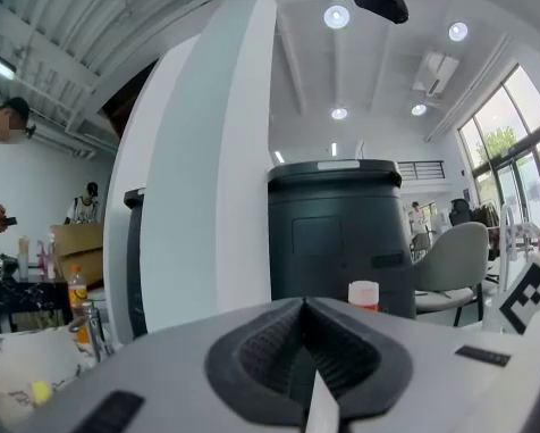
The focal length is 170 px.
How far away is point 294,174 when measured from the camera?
496 millimetres

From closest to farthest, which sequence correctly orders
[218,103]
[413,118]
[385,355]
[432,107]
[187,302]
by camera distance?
[385,355]
[187,302]
[218,103]
[432,107]
[413,118]

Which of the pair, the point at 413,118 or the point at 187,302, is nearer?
the point at 187,302

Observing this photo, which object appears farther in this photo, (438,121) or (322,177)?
(438,121)

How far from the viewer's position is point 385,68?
3335mm

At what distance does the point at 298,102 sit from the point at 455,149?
606.5 cm

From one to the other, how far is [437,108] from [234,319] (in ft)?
25.911

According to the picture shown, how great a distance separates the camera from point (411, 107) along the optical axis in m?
4.218

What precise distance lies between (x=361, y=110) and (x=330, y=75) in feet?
6.048

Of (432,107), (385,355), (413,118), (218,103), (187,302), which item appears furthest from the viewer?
(413,118)

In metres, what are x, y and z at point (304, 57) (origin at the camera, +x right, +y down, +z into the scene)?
(0.776, -4.502, 3.719)

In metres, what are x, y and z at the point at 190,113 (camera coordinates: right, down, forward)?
(-0.183, -0.224, 0.337)

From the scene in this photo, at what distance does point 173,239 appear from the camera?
29.6cm

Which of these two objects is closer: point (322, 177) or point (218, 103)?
point (218, 103)

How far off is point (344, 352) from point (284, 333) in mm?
34

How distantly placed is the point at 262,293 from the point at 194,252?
0.692 feet

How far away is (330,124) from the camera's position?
5542mm

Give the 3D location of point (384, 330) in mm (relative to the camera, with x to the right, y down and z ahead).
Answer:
(48, 52, 57)

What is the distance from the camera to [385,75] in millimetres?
3537

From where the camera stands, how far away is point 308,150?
6.092 m

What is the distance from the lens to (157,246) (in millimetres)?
310

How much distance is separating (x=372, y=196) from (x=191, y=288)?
1.761 ft

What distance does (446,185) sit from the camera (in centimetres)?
431.9
